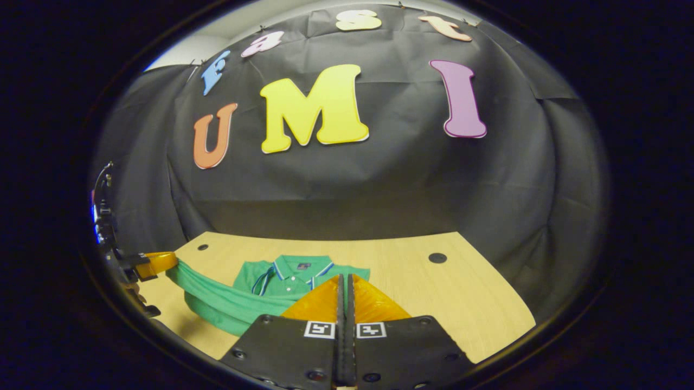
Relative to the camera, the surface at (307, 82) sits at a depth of 42.5 cm.
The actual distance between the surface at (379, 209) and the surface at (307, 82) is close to 52.4 cm.
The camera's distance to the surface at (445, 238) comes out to 49.8 cm.
